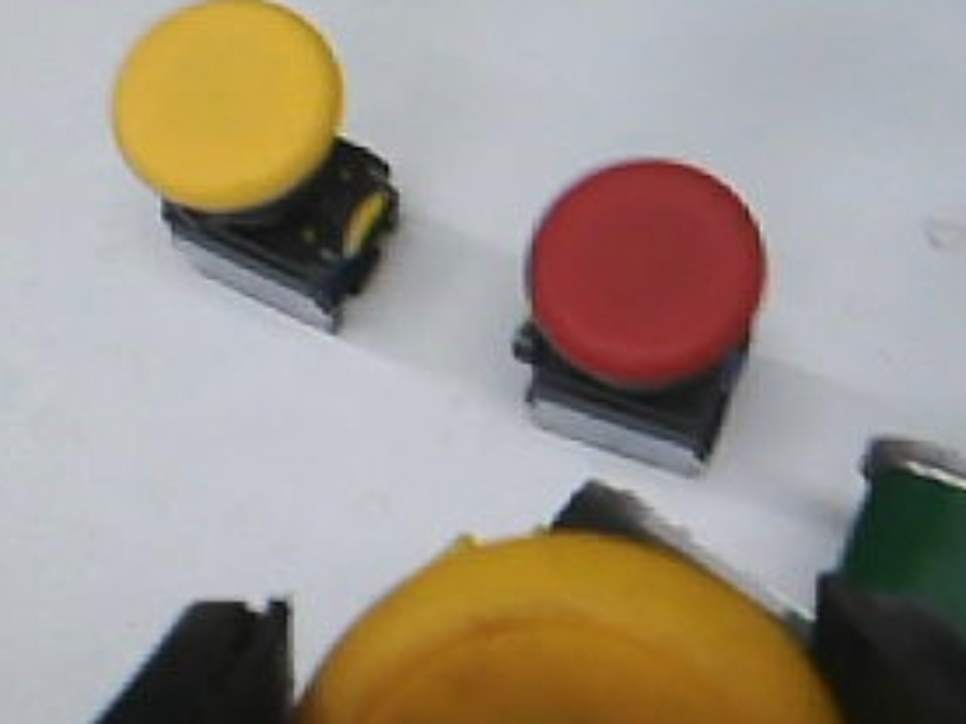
[request] When the red button seen at <649, 260> and the yellow button seen at <229, 92> are slid together sideways, which edge of the red button seen at <649, 260> makes contact, left or right?
[reply] Left
[request] Is less or more of the red button seen at <649, 260> found on the photo's left half than on its right half?
[reply] Less
